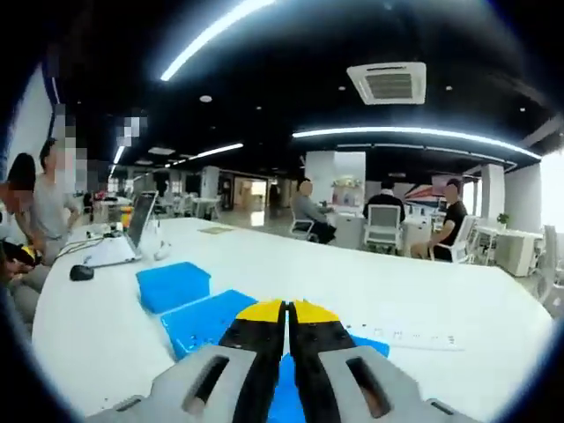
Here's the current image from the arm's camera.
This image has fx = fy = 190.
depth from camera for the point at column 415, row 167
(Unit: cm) 372 centimetres
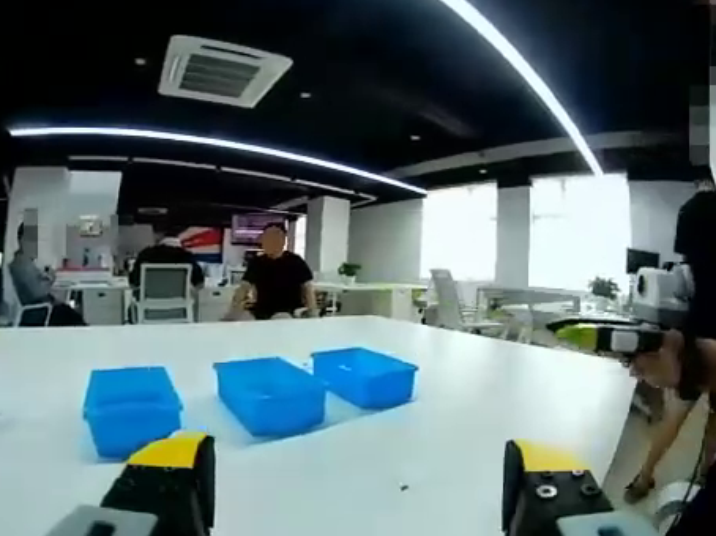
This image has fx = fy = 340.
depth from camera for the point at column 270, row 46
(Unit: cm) 198 centimetres
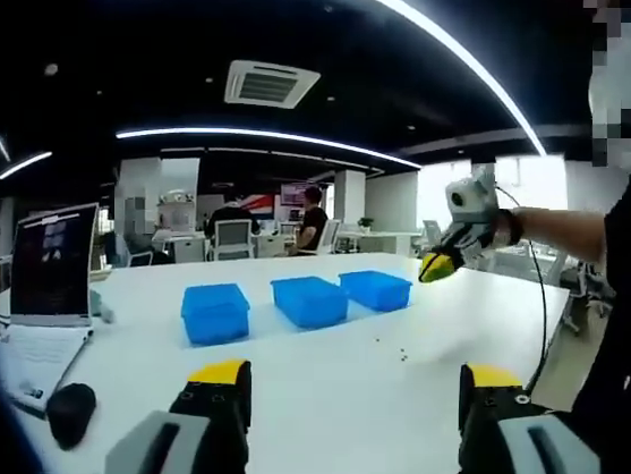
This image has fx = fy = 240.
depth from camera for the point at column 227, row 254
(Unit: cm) 269 centimetres
